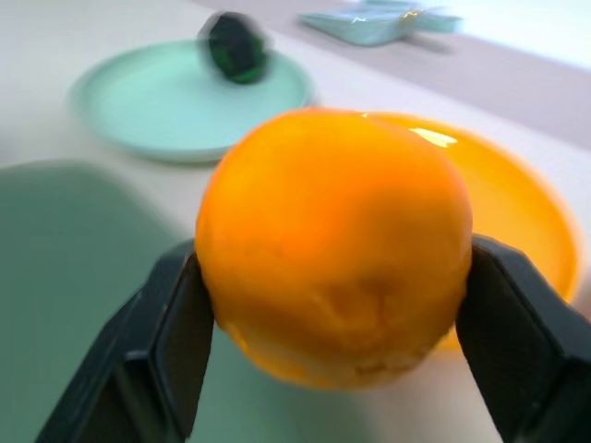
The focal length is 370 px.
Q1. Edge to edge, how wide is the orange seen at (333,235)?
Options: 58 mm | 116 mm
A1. 58 mm

